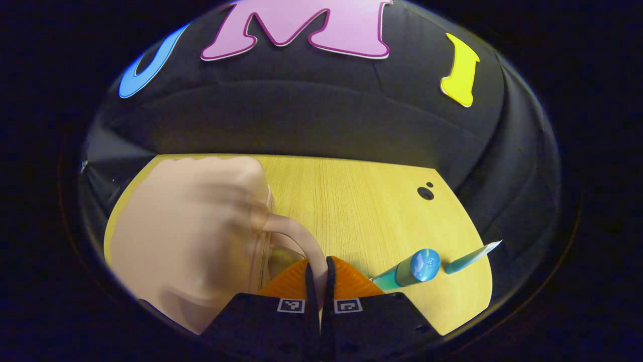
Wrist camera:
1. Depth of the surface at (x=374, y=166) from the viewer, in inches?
Around 18.5 in
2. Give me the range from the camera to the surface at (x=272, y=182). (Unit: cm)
Around 38.1 cm
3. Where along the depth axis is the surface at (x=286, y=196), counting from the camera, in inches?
Around 13.8 in
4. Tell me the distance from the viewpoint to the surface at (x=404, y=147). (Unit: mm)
Around 417 mm
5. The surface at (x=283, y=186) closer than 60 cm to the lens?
Yes
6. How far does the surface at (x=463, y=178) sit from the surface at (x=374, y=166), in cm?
Around 46.6 cm
